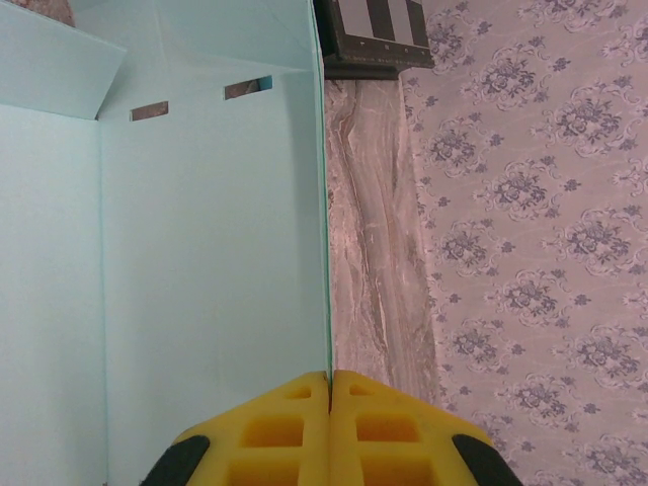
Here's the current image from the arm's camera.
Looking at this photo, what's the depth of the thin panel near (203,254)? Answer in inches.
About 5.9in.
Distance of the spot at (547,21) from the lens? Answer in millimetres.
About 374mm.
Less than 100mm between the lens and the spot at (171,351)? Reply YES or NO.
NO.
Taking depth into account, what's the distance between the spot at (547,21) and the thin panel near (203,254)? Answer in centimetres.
About 40.5cm.
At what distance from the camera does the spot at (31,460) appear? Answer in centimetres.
About 14.0cm.
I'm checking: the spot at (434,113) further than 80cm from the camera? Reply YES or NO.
NO.
